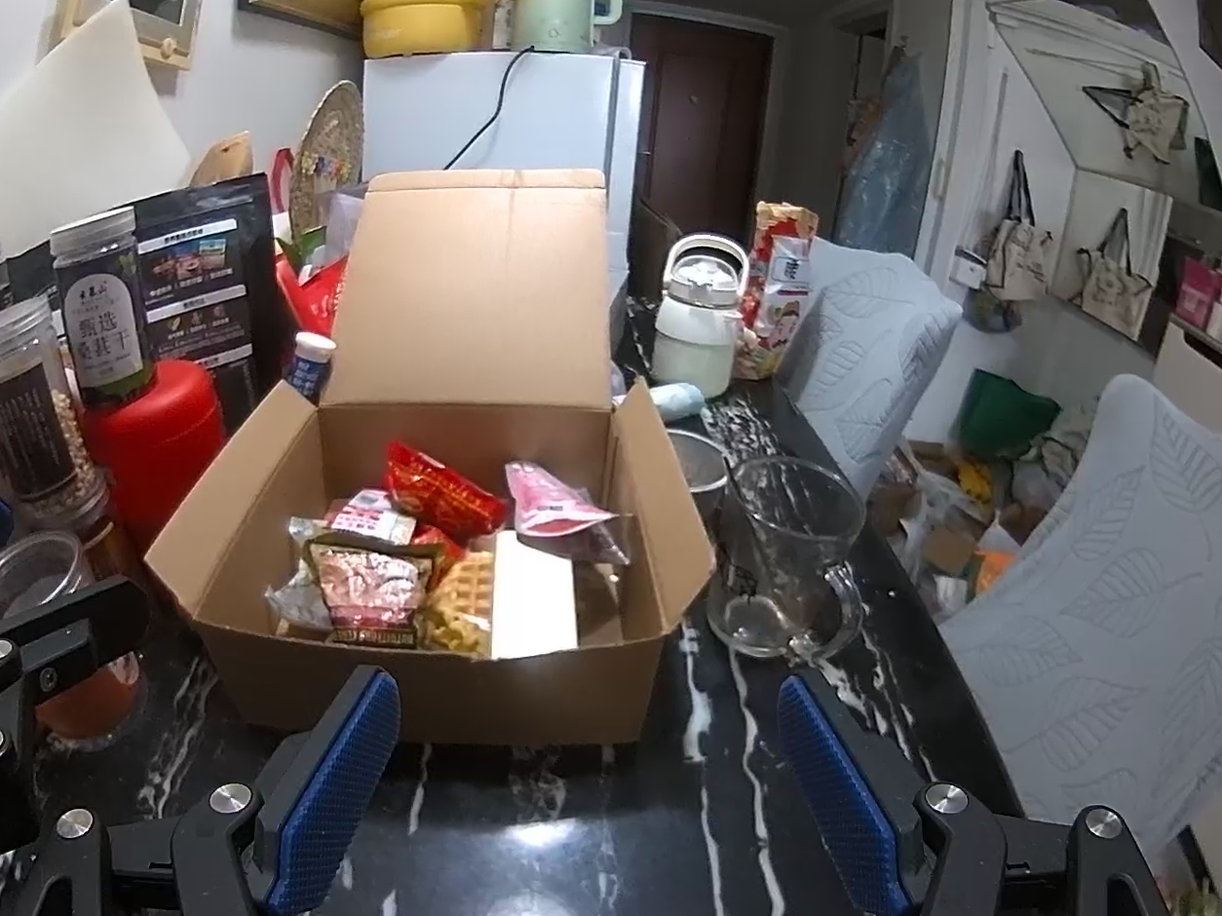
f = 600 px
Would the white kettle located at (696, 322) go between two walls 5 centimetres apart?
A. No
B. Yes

A

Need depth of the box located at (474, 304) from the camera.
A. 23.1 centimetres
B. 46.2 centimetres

B

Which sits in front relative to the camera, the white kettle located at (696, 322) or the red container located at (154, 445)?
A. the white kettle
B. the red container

B

